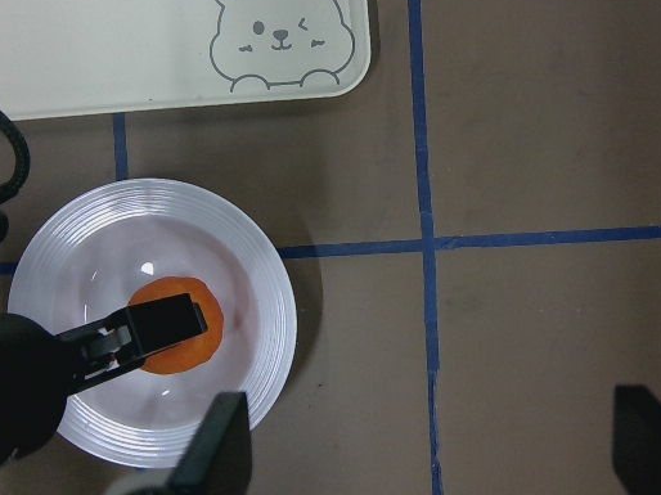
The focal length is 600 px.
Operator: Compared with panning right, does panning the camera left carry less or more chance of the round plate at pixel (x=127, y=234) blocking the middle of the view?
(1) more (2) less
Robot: 1
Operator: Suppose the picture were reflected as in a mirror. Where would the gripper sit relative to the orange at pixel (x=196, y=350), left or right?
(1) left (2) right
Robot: 1
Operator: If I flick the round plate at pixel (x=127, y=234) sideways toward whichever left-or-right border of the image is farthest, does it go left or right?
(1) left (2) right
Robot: 2
